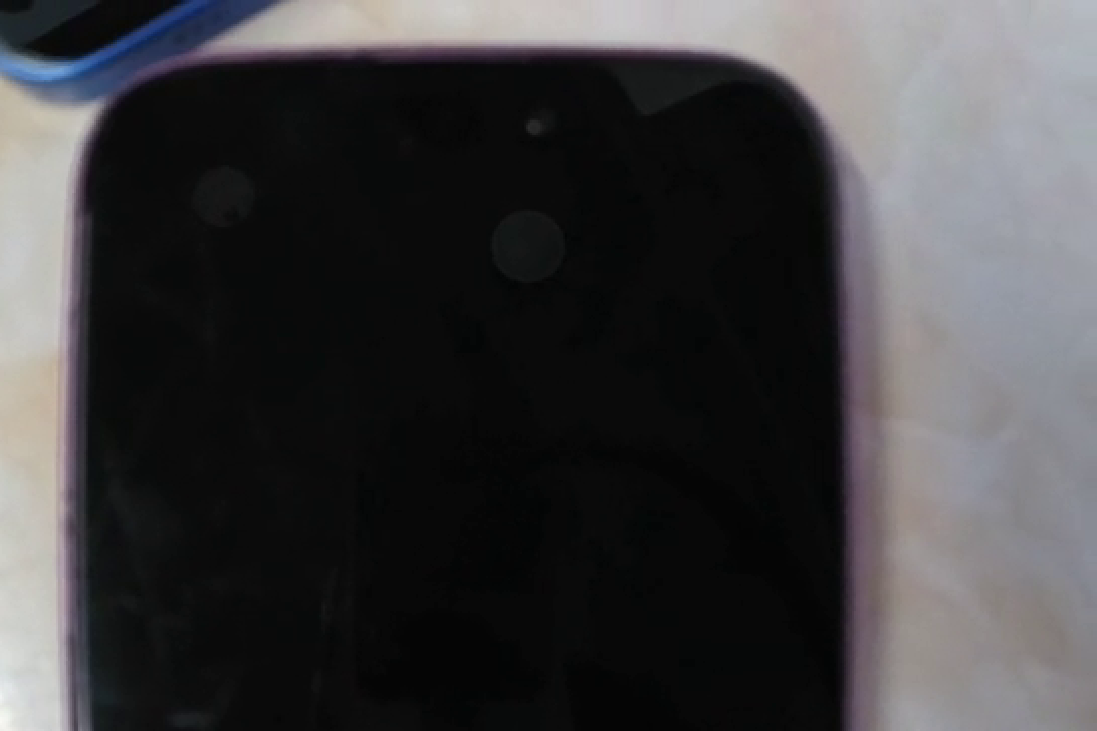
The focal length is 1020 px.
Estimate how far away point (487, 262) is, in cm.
8.9
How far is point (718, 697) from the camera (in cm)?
8.8
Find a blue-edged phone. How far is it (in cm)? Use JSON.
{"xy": [93, 41], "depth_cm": 9.4}
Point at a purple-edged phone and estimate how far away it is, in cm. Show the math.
Pixel: (455, 505)
Endpoints: (67, 507), (856, 507)
Size in pixels = 856 - 67 = 789 px
Real size ~ 7.2 cm
Distance from the camera = focal length * real size / size in pixels = 1020 * 7.2 / 789 = 9.3 cm
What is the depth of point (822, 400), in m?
0.089
